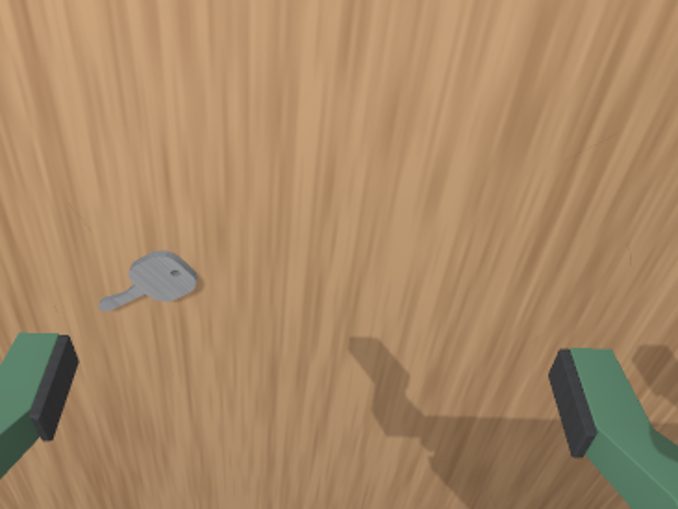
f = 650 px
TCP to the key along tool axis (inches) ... 3.5
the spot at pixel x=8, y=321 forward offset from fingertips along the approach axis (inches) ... 3.6
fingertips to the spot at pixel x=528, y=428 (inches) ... 9.3
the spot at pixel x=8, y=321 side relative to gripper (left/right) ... left
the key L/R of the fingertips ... left
